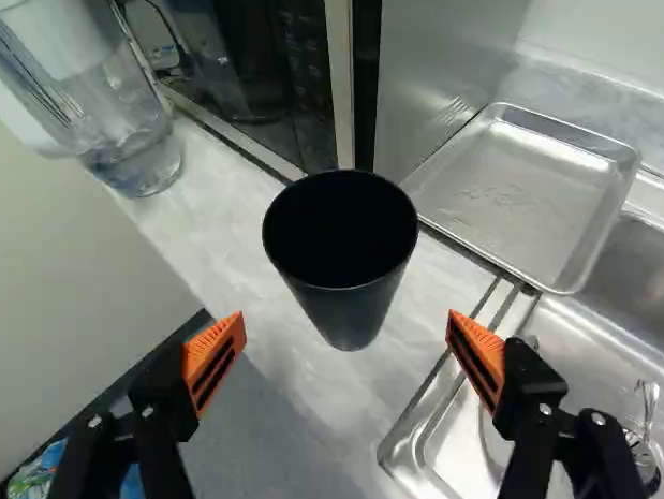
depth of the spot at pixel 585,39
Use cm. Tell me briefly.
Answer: About 35.7 cm.
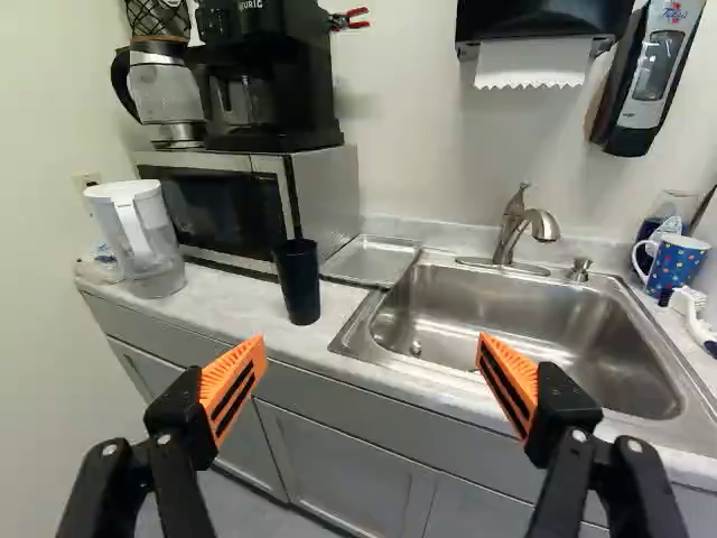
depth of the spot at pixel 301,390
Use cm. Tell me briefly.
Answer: About 55.6 cm.
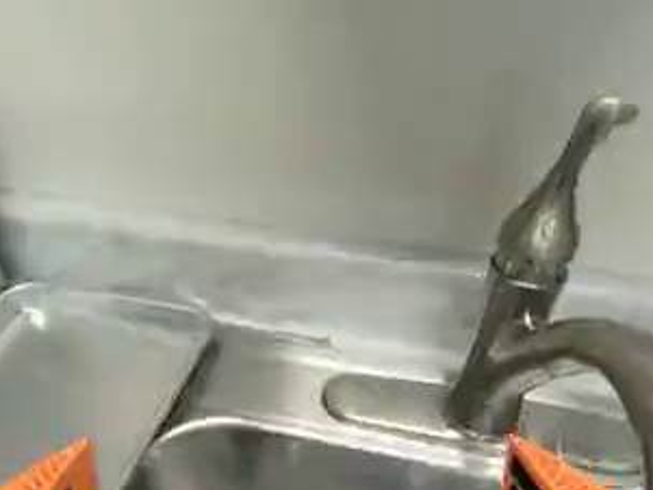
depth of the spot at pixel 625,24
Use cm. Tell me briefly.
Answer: About 36.5 cm.
